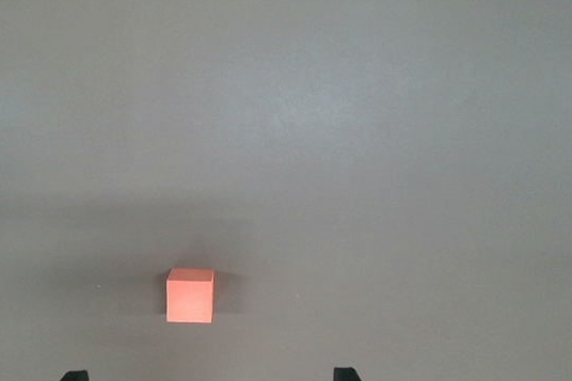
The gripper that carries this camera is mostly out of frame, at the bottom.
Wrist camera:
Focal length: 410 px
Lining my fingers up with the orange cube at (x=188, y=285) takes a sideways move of 55 mm to the left.
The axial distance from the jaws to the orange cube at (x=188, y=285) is 393 mm.
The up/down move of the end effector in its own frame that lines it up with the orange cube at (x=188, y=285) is 67 mm down.
